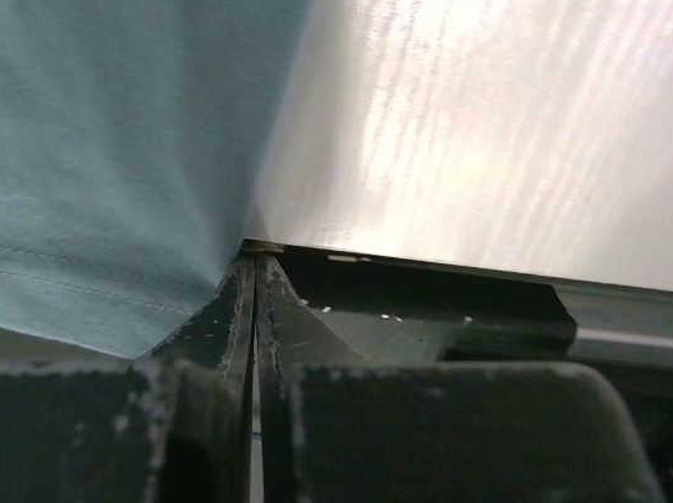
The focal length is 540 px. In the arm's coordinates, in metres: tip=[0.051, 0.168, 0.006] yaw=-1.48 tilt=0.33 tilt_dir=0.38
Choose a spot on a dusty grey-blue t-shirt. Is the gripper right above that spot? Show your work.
Dusty grey-blue t-shirt: at (6, 67)
Going straight down, the gripper lands at: (256, 268)
Error right in the picture ~ -0.051 m
Error up in the picture ~ 0.059 m
Picture right, in the arm's axes = (cos(yaw), sin(yaw)) = (cos(-1.48), sin(-1.48)) = (0.091, -0.996)
Picture up, in the arm's axes = (-sin(yaw), cos(yaw)) = (0.996, 0.091)
Move = error right * picture right + error up * picture up = -0.051 * (0.091, -0.996) + 0.059 * (0.996, 0.091) = (0.054, 0.056) m
New position = tip + move = (0.051, 0.168) + (0.054, 0.056) = (0.105, 0.224) m
Length of the move = sqrt(0.054**2 + 0.056**2) = 0.078 m
Lined up (within 0.02 m)? 0.078 >= 0.02, so no
